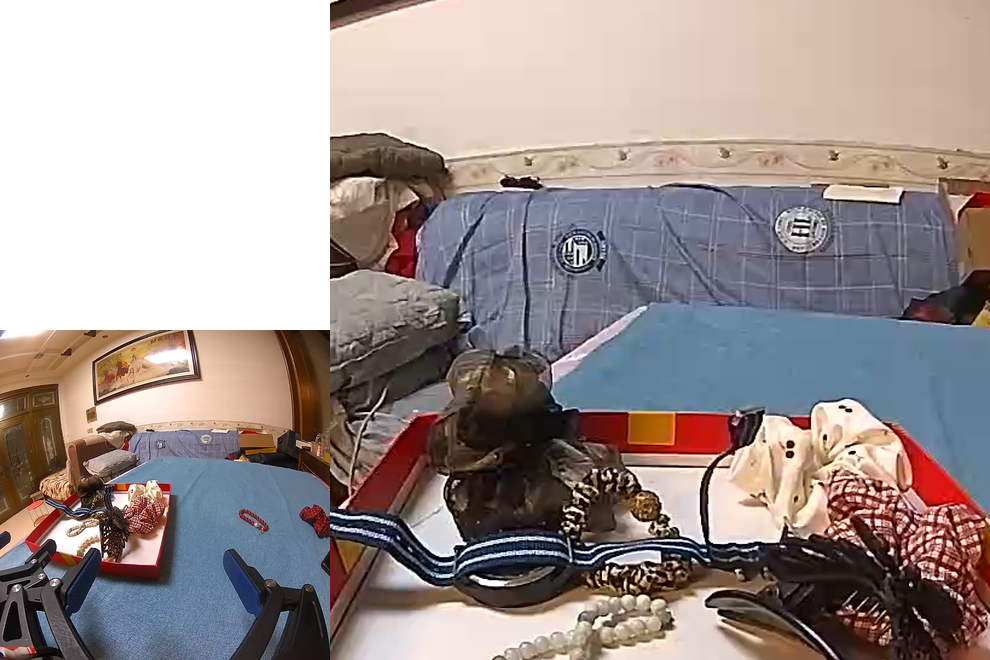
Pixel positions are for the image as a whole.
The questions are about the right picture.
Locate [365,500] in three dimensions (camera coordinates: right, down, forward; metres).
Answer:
(-0.133, 0.075, 0.311)

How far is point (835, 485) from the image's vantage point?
301mm

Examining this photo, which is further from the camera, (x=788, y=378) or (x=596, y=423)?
(x=788, y=378)

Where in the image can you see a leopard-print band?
(623, 506)

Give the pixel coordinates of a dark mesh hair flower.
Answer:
[508,428]

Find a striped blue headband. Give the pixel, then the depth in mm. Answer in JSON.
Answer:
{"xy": [345, 531], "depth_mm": 257}

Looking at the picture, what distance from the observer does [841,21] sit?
192.3 centimetres

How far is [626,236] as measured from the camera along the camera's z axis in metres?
1.95

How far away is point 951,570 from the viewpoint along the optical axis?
0.25m

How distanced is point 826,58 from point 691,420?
1826 mm

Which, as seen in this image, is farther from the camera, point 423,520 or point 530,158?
point 530,158

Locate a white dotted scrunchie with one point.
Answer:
[816, 453]

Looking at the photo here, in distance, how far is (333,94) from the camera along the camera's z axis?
7.910 ft

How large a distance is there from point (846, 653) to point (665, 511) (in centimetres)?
12.7

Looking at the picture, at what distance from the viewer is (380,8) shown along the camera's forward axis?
2.28m

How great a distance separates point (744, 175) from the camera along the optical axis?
83.02 inches

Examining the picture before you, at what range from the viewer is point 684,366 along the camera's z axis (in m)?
0.62

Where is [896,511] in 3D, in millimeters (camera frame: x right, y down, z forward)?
(99, 69, 289)

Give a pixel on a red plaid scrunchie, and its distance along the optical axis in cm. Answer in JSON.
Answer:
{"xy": [913, 536], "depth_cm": 27.2}

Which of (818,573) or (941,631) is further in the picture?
(818,573)

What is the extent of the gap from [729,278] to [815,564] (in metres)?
1.62

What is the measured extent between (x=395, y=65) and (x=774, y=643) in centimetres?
248.2
